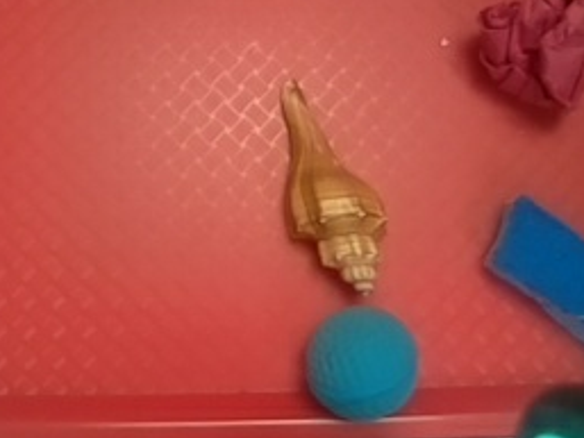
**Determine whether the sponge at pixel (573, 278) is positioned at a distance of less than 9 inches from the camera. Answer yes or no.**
No

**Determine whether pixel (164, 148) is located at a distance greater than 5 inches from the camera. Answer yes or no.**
Yes

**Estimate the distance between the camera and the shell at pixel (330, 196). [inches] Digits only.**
10.8

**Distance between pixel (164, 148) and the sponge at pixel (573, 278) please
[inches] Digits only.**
6.5

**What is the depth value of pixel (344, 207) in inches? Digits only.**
10.8

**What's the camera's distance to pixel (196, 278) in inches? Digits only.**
11.4

